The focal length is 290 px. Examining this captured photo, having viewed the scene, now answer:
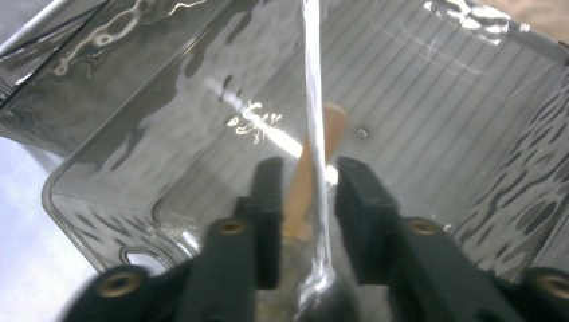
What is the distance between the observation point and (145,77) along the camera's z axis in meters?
0.18

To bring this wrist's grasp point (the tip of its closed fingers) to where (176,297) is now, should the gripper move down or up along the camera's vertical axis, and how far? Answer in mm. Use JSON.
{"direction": "down", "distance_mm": 20}

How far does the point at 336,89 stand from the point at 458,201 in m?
0.10

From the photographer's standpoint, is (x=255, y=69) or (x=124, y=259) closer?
(x=124, y=259)

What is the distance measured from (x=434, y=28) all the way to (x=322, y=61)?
81 millimetres

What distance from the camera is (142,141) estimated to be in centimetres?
14.2

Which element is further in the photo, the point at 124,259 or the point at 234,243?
the point at 124,259

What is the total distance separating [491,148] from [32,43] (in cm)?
34.3

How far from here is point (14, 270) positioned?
18.7cm

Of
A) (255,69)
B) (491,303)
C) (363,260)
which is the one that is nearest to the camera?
(491,303)

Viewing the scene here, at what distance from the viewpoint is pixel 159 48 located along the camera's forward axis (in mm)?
176

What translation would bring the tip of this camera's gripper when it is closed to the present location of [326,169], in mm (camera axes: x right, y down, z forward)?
(18, -3, 68)

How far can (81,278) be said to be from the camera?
181 mm

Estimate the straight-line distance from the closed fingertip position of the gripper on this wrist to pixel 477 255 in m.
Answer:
0.08

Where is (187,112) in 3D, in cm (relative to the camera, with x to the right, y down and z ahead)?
(-5.2, -2.7, 15.6)

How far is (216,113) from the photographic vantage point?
17.9 centimetres

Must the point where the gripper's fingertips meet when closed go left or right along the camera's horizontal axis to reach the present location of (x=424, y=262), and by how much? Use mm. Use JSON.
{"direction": "right", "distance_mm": 19}

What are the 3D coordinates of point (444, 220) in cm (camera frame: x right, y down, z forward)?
(9.2, 3.4, 16.5)

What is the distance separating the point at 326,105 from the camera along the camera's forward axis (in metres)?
0.19

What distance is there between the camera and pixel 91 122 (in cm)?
17.0

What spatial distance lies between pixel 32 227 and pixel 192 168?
0.379ft

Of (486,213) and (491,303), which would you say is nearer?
(491,303)

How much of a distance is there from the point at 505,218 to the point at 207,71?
152mm

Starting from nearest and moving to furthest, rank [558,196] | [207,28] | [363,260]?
[363,260], [558,196], [207,28]

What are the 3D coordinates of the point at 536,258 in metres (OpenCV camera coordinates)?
(0.077, 0.029, 0.088)

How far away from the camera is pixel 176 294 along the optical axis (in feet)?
0.20

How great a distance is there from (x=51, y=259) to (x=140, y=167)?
10.1 centimetres
